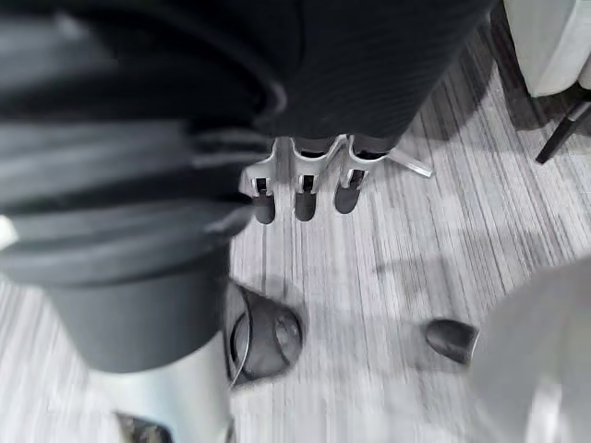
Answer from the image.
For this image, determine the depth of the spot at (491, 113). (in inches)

That's 23.9 in.

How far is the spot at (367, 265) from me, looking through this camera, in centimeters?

I'd estimate 60.6 cm.

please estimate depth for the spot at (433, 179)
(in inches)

About 24.1 in from the camera.

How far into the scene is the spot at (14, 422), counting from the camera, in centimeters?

Roughly 91.6 cm.

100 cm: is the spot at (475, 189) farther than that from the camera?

No.

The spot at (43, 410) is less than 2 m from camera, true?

Yes.

